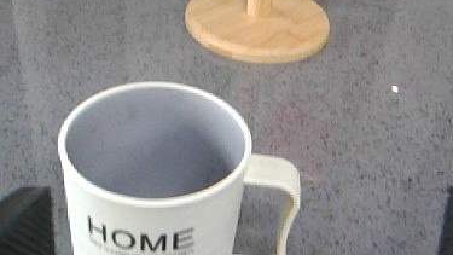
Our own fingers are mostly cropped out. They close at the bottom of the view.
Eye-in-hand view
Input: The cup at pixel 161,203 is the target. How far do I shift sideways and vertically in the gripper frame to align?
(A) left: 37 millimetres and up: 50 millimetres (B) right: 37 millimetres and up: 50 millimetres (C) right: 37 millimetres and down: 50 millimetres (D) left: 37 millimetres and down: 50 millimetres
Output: (D) left: 37 millimetres and down: 50 millimetres
